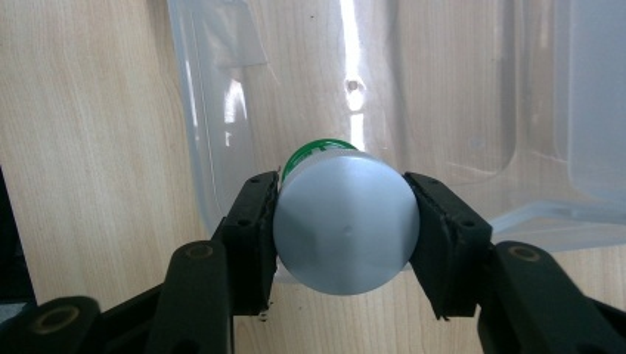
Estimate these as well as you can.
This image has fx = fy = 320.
the point at (185, 96) to the point at (360, 140) dist (millimeters): 114
the point at (142, 272) depth from viewpoint (millimeters): 214
lens-to-point at (360, 140) distance (millimeters): 209
camera depth of the point at (142, 264) (millimeters): 214
distance camera to the point at (349, 86) (millimeters): 203
camera depth of the point at (396, 92) (millimeters): 205
